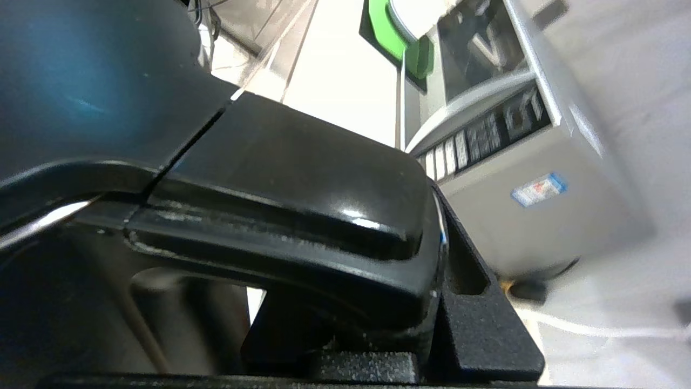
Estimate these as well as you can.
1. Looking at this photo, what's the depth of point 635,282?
53.8 centimetres
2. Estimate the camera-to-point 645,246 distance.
54.1 centimetres
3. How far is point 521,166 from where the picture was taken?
44.6 centimetres
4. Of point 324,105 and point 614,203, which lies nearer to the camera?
point 614,203
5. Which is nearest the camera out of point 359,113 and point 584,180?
point 584,180
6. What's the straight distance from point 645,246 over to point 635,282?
5.9 centimetres
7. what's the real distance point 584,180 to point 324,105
42.2 centimetres
